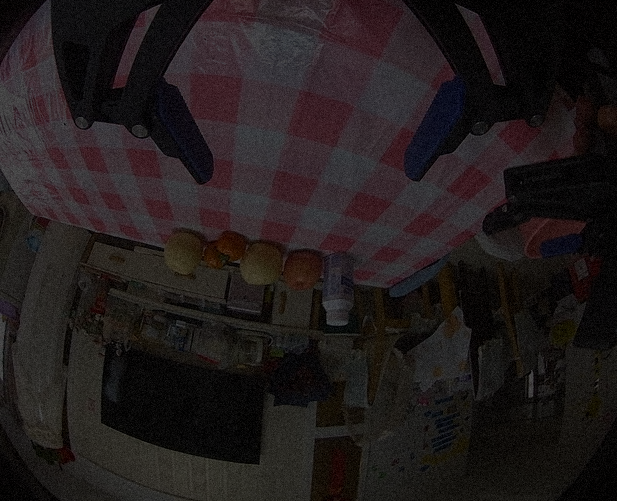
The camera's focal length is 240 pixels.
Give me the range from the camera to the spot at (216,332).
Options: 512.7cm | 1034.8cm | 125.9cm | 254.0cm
125.9cm
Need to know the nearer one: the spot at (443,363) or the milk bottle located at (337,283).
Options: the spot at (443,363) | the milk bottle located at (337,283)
the milk bottle located at (337,283)
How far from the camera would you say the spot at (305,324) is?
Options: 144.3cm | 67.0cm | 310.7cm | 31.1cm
144.3cm
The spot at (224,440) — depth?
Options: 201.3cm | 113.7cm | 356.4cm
113.7cm
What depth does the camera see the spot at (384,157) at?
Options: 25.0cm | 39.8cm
25.0cm
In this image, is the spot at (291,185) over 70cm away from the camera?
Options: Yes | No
No
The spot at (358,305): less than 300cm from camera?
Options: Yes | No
Yes
